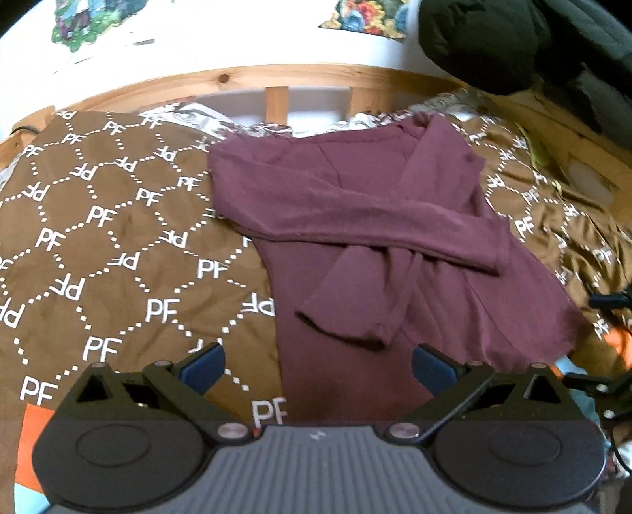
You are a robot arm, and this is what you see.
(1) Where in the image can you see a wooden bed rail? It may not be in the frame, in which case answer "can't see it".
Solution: (277, 77)
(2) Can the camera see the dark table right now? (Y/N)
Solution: N
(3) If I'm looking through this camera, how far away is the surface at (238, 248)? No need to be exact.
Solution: 32 centimetres.
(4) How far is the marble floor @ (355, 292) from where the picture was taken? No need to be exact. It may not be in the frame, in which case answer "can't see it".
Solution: can't see it
